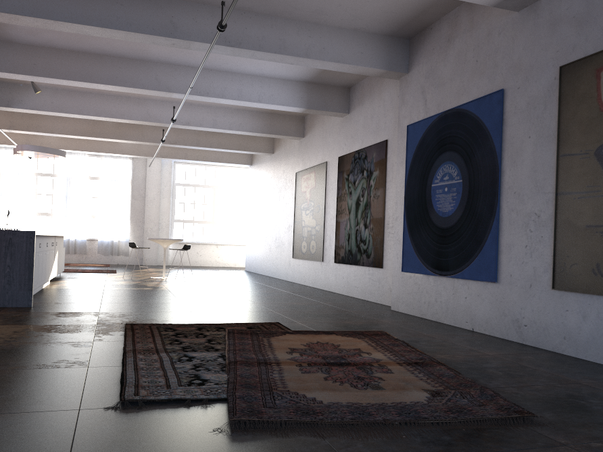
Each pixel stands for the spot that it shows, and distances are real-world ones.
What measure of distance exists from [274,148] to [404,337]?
11.5 m

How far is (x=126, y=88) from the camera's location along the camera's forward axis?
34.3 ft

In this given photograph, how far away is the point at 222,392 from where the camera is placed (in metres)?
3.56

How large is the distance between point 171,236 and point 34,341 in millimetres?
16939

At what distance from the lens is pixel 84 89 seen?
12.7 m

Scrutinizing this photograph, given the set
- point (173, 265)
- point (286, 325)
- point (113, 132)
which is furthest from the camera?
point (173, 265)

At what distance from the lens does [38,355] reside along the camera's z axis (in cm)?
460

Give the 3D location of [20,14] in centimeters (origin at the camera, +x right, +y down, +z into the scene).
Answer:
(-327, -247, 722)

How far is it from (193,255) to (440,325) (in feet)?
52.4

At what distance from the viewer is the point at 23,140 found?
17.8 meters

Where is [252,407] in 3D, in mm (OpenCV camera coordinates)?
(-260, 969, 3186)

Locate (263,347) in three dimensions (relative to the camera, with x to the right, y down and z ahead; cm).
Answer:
(-32, 103, 509)

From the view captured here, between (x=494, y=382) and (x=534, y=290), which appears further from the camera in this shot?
(x=534, y=290)

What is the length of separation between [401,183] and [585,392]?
17.0 ft

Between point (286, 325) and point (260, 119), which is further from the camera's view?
point (260, 119)

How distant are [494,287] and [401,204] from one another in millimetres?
2548

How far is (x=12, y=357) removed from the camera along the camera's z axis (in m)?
4.53

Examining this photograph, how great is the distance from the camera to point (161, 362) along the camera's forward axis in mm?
4386

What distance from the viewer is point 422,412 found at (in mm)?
3207

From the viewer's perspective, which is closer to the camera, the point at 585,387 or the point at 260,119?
the point at 585,387

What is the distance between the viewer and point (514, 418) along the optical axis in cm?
313

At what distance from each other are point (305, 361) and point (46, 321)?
3.36 metres

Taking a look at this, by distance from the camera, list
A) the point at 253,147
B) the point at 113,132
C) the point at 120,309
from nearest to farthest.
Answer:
the point at 120,309 → the point at 113,132 → the point at 253,147
